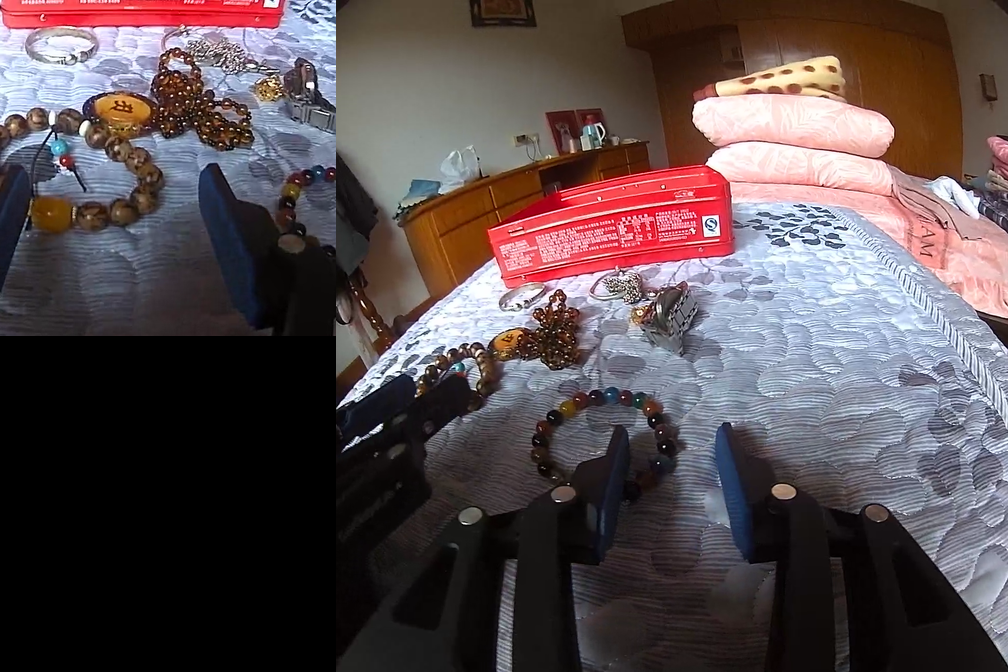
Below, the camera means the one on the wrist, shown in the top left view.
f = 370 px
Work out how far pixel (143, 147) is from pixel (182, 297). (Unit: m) I'd say 0.070 metres.
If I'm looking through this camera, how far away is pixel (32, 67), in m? It's about 0.210 metres away.
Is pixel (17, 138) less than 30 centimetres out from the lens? Yes.
